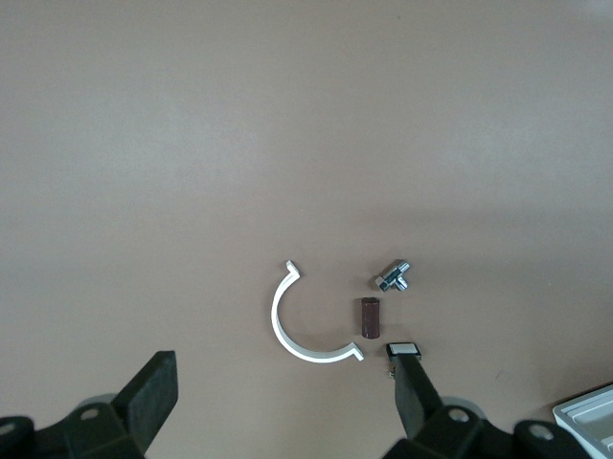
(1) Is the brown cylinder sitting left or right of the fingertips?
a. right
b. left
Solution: a
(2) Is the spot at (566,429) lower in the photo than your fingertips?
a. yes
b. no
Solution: a
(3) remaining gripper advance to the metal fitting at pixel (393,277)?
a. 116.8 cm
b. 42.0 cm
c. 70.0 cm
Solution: b
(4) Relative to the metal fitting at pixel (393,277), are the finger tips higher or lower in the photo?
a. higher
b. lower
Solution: b
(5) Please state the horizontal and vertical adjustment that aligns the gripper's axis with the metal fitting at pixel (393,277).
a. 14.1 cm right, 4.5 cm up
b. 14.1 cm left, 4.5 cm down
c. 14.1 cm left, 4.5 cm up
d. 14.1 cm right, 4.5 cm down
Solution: d
